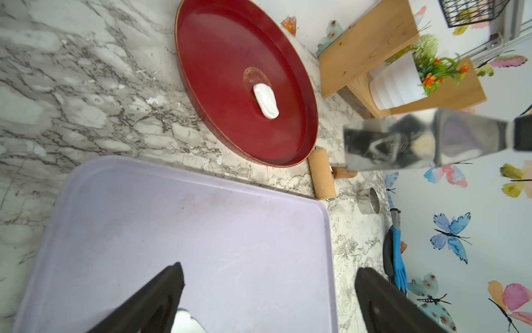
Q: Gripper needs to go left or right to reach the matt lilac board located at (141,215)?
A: left
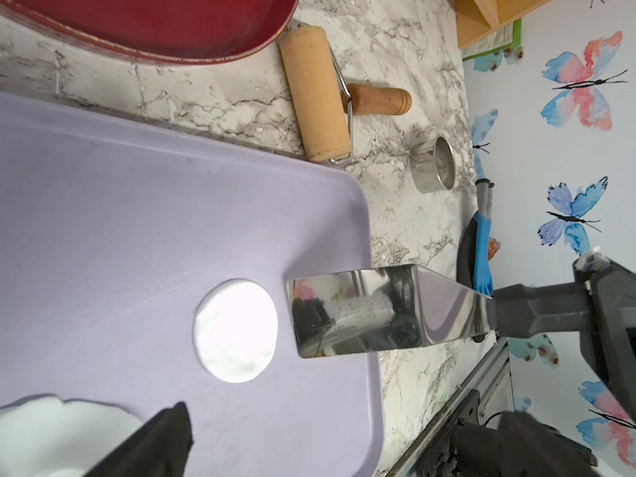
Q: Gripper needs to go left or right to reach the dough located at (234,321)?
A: left
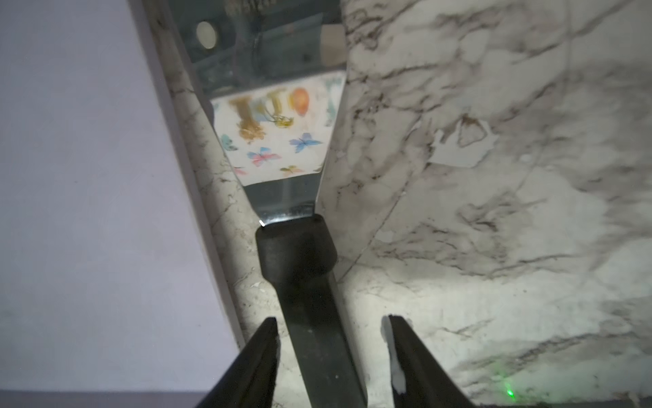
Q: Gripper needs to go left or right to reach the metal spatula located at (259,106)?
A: left
